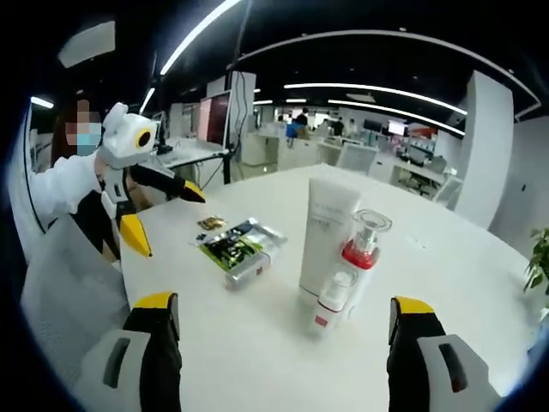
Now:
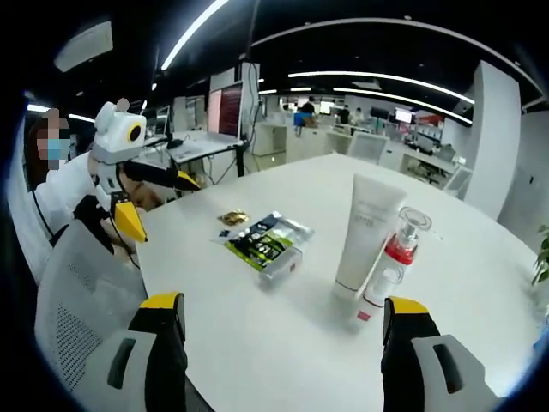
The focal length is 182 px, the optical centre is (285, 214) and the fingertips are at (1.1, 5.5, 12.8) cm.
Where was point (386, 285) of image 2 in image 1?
[338, 289]
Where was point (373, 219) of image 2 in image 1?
[329, 222]
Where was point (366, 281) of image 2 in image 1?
[323, 286]
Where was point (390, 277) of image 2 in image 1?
[342, 281]
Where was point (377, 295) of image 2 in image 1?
[330, 299]
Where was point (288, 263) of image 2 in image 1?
[254, 266]
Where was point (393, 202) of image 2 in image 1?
[348, 204]
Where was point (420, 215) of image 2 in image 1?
[379, 217]
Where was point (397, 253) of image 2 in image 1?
[355, 257]
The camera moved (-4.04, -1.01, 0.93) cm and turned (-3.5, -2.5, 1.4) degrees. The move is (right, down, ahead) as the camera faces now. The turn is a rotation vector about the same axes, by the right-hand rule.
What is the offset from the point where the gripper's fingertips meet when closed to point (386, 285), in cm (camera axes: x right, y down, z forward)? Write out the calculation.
Same point in image 1: (338, 289)
Lens distortion: too large to triangulate
Depth ~ 15.0 cm
Right of the camera ~ 10.0 cm
Down from the camera ~ 7.1 cm
From the fingertips = (right, down, depth) - fingertips = (10.0, 7.1, 15.0) - (1.1, 5.5, 12.8) = (8.9, 1.6, 2.2) cm
Between the fingers? no
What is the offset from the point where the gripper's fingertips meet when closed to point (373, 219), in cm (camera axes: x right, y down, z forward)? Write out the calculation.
Same point in image 1: (329, 222)
Lens distortion: too large to triangulate
Depth ~ 18.1 cm
Right of the camera ~ 9.6 cm
Down from the camera ~ 0.5 cm
From the fingertips = (right, down, depth) - fingertips = (9.6, 0.5, 18.1) - (1.1, 5.5, 12.8) = (8.5, -5.0, 5.3) cm
Between the fingers? no
